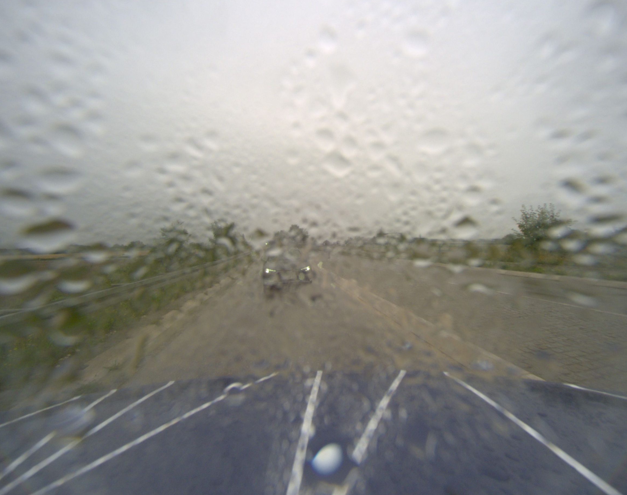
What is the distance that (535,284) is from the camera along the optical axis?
412 inches

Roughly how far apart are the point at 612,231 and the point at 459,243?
26.9 feet

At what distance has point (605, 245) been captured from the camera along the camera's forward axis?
14052 mm

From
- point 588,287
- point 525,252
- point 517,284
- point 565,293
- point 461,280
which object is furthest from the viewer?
point 525,252

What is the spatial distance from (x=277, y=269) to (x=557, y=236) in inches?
694

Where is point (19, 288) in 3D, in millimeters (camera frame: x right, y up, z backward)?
(-61970, -8612, -53869)

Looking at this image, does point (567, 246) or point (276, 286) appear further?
point (567, 246)

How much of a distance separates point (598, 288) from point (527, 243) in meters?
10.1

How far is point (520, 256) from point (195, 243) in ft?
78.4

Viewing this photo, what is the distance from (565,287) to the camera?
28.4ft

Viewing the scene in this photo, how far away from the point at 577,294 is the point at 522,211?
9.38 m

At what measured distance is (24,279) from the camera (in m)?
66.5

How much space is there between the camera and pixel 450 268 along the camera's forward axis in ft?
46.4

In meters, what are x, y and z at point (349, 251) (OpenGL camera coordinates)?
(4.64, -0.50, -31.97)

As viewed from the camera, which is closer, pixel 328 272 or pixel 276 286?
pixel 276 286

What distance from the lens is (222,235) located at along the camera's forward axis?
34.7 m

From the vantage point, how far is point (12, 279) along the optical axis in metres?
66.8

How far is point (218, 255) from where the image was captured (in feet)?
79.8

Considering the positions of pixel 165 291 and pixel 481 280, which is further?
pixel 481 280

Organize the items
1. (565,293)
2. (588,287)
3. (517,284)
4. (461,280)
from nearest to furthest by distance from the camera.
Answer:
(588,287)
(565,293)
(517,284)
(461,280)

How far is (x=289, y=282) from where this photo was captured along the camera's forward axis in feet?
28.1

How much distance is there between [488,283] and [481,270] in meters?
0.89

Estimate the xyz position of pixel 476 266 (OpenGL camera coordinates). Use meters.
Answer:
(8.90, -1.05, -13.22)
